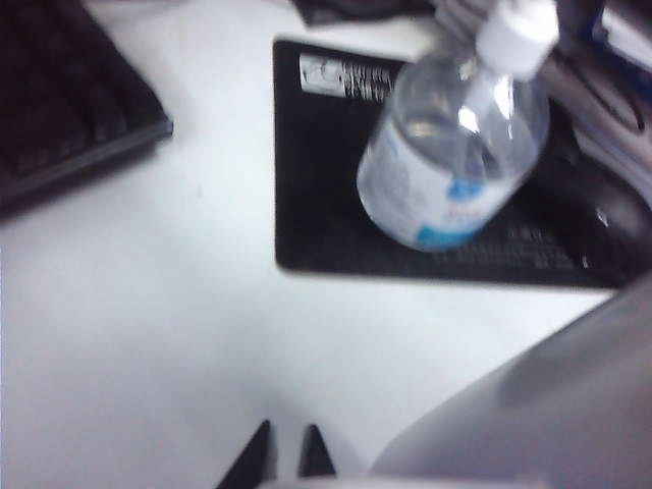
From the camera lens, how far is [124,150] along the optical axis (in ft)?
0.775

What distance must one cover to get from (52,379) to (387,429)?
14.8cm

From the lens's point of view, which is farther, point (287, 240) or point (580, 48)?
point (580, 48)

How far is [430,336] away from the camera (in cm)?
25.2

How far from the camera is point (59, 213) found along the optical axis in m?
0.235

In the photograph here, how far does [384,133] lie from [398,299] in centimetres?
9.1

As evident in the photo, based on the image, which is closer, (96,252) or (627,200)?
(96,252)

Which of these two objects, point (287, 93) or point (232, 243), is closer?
point (232, 243)

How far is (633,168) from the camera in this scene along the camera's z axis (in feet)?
1.241

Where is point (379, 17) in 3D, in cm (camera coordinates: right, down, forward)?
(4.0, -20.5, 41.8)

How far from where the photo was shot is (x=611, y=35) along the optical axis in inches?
13.40

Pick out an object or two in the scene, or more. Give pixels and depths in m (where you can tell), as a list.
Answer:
- clear pump sanitizer bottle [453,153]
- black mat [317,204]: 0.281 m

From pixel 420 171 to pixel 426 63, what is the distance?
2.29 inches

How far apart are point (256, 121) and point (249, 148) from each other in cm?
2.6

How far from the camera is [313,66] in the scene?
35.6 cm

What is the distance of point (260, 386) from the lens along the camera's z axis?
0.214m

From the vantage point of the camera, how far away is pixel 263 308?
236mm

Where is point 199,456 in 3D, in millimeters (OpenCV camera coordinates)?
(-56, 87, 192)
